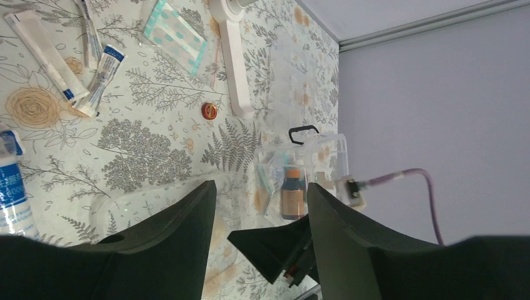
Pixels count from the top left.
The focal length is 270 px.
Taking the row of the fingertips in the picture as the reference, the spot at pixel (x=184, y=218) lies below it.
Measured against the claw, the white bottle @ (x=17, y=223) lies left.
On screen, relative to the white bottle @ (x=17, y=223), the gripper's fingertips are higher.
